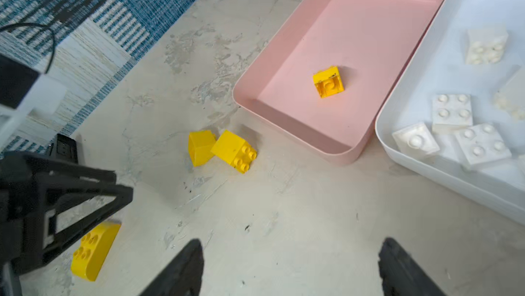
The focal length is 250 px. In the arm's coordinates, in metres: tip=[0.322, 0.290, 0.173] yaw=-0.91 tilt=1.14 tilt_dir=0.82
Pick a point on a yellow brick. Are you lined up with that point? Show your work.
Yellow brick: at (328, 79)
Where the gripper would land if lowered vertically: (349, 290)
Gap right in the image ~ 0.011 m (as if seen from straight overhead; perspective puts the point's pixel left of the landing spot)
Gap up in the image ~ 0.195 m
Image right, in the arm's axes = (cos(yaw), sin(yaw)) = (cos(-0.91), sin(-0.91)) = (0.614, -0.790)
Image up, in the arm's axes = (-sin(yaw), cos(yaw)) = (0.790, 0.614)
Move = gap right * image right + gap up * image up = 0.011 * (0.614, -0.790) + 0.195 * (0.790, 0.614) = (0.161, 0.111) m
New position = tip + move = (0.322, 0.290) + (0.161, 0.111) = (0.483, 0.401) m
Length of the move = sqrt(0.161**2 + 0.111**2) = 0.196 m
Lined up (within 0.02 m)? 0.196 >= 0.02, so no
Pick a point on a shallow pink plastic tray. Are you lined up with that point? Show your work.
Shallow pink plastic tray: at (357, 24)
Where the gripper would land if lowered vertically: (349, 290)
Gap right in the image ~ 0.062 m
Gap up in the image ~ 0.305 m
Image right, in the arm's axes = (cos(yaw), sin(yaw)) = (cos(-0.91), sin(-0.91)) = (0.614, -0.790)
Image up, in the arm's axes = (-sin(yaw), cos(yaw)) = (0.790, 0.614)
Move = gap right * image right + gap up * image up = 0.062 * (0.614, -0.790) + 0.305 * (0.790, 0.614) = (0.279, 0.138) m
New position = tip + move = (0.322, 0.290) + (0.279, 0.138) = (0.601, 0.428) m
Length of the move = sqrt(0.279**2 + 0.138**2) = 0.311 m
Lined up (within 0.02 m)? 0.311 >= 0.02, so no
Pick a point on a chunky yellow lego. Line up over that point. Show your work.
Chunky yellow lego: at (233, 148)
Where the gripper would land if lowered vertically: (349, 290)
Gap right in the image ~ -0.110 m
Gap up in the image ~ 0.132 m
Image right, in the arm's axes = (cos(yaw), sin(yaw)) = (cos(-0.91), sin(-0.91)) = (0.614, -0.790)
Image up, in the arm's axes = (-sin(yaw), cos(yaw)) = (0.790, 0.614)
Move = gap right * image right + gap up * image up = -0.110 * (0.614, -0.790) + 0.132 * (0.790, 0.614) = (0.037, 0.168) m
New position = tip + move = (0.322, 0.290) + (0.037, 0.168) = (0.359, 0.458) m
Length of the move = sqrt(0.037**2 + 0.168**2) = 0.172 m
Lined up before moving (within 0.02 m)? 0.172 >= 0.02, so no
